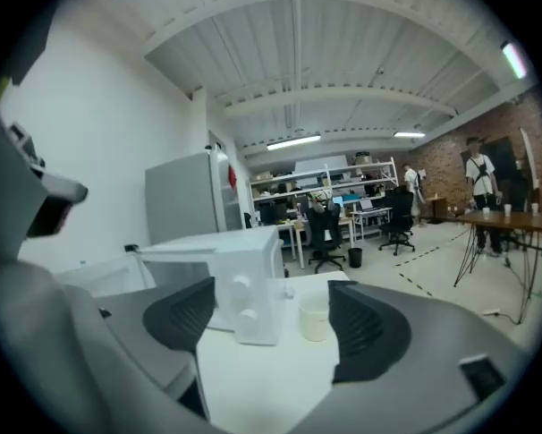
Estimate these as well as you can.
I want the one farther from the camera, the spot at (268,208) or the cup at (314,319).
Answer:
the spot at (268,208)
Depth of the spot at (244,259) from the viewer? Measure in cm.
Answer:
23.7cm
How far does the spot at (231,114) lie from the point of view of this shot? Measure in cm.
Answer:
197.0cm
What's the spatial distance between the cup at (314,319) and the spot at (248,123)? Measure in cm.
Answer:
339.4cm
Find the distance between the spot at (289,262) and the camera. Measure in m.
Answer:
2.659m
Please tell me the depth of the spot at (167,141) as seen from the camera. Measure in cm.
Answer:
102.9cm
